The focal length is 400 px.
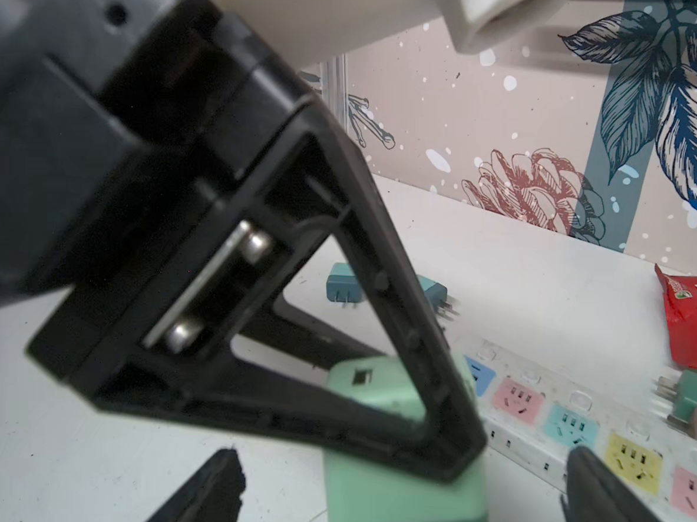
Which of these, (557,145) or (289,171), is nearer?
(289,171)

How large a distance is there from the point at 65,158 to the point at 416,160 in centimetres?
80.6

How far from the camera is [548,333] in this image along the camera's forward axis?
41.6 centimetres

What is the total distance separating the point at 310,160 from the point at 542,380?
1.074 ft

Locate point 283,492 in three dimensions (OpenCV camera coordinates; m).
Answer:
(-0.043, 0.153, 0.299)

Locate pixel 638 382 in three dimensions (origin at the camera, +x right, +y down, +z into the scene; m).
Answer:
(0.281, 0.110, 0.353)

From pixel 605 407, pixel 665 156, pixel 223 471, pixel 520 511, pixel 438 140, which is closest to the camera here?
pixel 223 471

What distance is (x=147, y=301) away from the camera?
0.237 ft

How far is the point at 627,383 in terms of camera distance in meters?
0.35

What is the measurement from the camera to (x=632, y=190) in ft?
1.81

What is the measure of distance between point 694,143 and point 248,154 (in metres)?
0.66

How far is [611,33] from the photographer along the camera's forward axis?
506 mm

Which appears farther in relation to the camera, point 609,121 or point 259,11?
point 609,121

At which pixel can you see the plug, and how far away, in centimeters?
[403, 509], 9.4 centimeters

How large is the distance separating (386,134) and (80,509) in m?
0.74

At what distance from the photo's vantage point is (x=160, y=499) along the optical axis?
0.30 meters

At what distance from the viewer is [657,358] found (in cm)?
37.5

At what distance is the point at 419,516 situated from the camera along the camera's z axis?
9.4 cm
